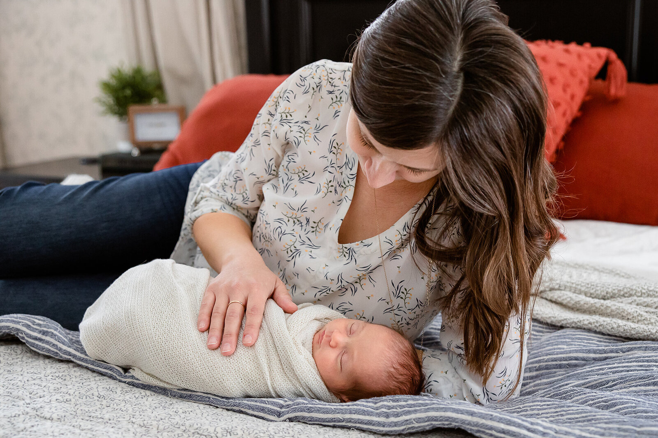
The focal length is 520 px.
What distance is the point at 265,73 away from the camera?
7.91 ft

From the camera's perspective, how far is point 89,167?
8.70 ft

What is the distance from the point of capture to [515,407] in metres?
0.81

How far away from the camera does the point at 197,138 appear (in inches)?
76.3

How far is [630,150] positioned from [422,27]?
3.96 feet

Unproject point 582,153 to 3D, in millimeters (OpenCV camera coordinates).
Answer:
(801, -209, 1654)

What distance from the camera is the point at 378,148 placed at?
2.48ft

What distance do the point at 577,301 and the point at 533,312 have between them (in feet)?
0.32

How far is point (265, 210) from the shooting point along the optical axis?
1146mm

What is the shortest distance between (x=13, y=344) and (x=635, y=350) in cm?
119

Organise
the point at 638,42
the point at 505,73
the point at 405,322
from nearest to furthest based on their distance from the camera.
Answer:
1. the point at 505,73
2. the point at 405,322
3. the point at 638,42

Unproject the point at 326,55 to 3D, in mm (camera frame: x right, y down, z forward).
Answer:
(-12, -723, 2309)

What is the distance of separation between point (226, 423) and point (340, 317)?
344 millimetres

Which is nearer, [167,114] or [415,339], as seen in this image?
[415,339]

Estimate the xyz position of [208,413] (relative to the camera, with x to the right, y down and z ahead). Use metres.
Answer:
(-0.18, 0.29, 0.79)

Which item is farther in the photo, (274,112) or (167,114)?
(167,114)

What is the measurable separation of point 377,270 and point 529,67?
0.48m

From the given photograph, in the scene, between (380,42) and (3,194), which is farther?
(3,194)

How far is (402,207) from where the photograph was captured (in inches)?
40.0

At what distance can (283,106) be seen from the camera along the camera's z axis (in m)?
1.12

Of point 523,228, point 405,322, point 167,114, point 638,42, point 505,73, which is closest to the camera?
point 505,73

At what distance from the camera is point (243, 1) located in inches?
100

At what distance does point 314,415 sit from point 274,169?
57 cm
